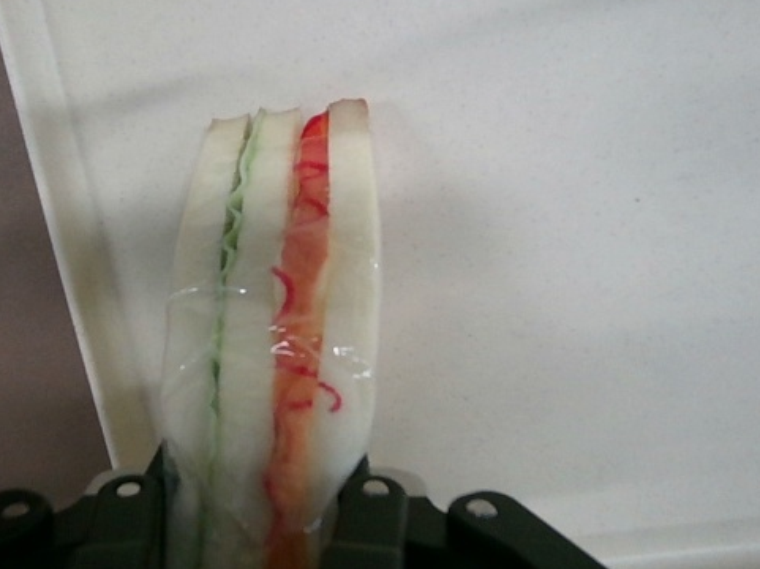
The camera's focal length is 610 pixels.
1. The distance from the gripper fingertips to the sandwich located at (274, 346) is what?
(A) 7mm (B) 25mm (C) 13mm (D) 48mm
(D)
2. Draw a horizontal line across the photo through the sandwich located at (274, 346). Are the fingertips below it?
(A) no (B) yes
(B)
